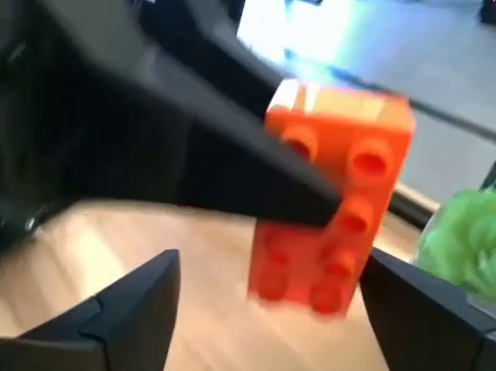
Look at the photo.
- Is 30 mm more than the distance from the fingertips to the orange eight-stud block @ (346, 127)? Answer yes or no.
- no
